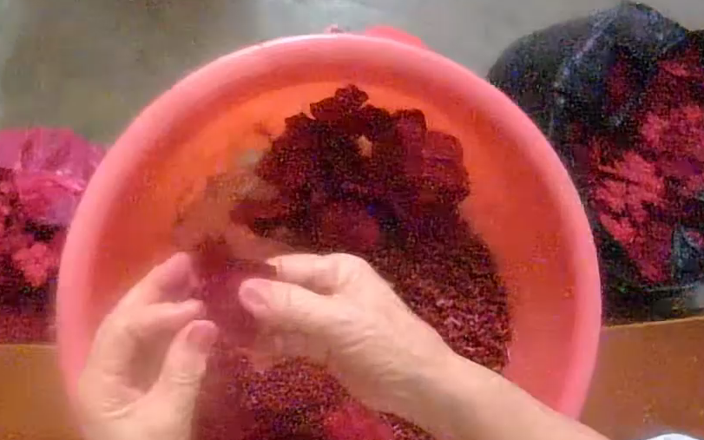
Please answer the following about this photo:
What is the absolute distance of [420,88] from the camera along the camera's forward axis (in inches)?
14.32

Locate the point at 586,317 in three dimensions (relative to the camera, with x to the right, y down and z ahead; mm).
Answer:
(172, 64, 353)

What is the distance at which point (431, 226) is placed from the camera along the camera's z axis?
1.367ft

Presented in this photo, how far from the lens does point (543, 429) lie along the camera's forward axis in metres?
0.279

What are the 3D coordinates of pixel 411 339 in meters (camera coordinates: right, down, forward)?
(0.032, 0.060, 0.269)

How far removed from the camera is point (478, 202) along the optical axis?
0.407 meters

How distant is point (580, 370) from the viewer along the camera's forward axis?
35.1 centimetres

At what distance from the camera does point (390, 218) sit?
1.359 ft

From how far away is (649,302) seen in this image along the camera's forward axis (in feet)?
2.148

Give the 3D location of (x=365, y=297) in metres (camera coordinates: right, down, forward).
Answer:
(0.008, 0.041, 0.288)

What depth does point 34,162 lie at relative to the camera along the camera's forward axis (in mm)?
585

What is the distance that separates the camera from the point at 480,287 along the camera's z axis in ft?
1.370
